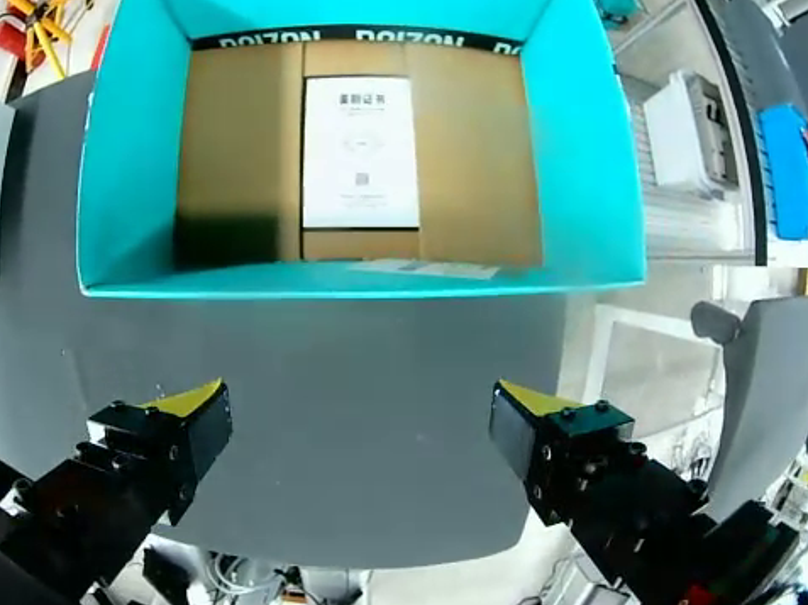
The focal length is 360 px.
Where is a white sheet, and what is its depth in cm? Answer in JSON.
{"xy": [359, 155], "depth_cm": 34.5}
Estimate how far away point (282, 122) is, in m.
0.34
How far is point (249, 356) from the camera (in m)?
0.35
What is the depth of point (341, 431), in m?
0.35
